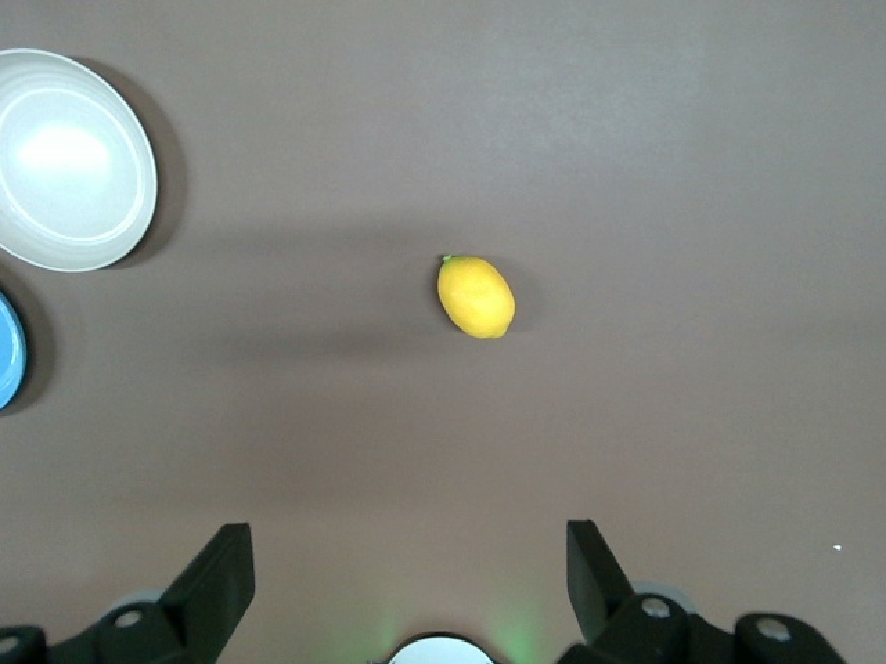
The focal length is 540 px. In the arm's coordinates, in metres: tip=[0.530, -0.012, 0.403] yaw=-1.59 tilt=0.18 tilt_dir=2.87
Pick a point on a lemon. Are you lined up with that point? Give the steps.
Lemon: pixel (476, 296)
Going straight down, the gripper lands at: (447, 292)
Gap right in the picture ≈ 0.027 m
Gap up in the picture ≈ -0.001 m
Picture right, in the arm's axes = (cos(yaw), sin(yaw)) = (cos(-1.59), sin(-1.59)) = (-0.019, -1.000)
Picture up, in the arm's axes = (-sin(yaw), cos(yaw)) = (1.000, -0.019)
Move = gap right × picture right + gap up × picture up = 0.027 × (-0.019, -1.000) + (-0.001) × (1.000, -0.019) = (-0.002, -0.027) m
Target = tip + move = (0.530, -0.012) + (-0.002, -0.027) = (0.528, -0.039) m
Length of the move = √((-0.002)² + (-0.027)²) = 0.027 m
Lined up (within 0.02 m)? 0.027 ≥ 0.02, so no
